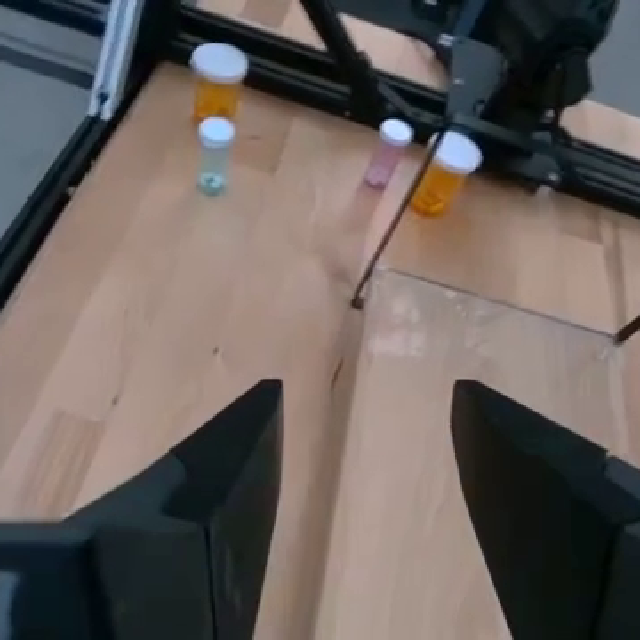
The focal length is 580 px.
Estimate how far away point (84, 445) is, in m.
0.35
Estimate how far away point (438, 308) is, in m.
0.42
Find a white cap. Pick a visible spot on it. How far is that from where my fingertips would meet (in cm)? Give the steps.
Where the fingertips would meet: pixel (369, 415), depth ≈ 10.9 cm
White cap: pixel (217, 61), depth ≈ 48.1 cm
Ahead = object depth − fingertip depth = 48.1 − 10.9 = 37.2 cm
Right of the fingertips ≈ -9.0 cm
Down from the fingertips ≈ -23.2 cm
Total distance = √(ahead² + right² + down²) = √(37.2² + (-9.0)² + (-23.2)²) = 44.8 cm
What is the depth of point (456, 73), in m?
0.64
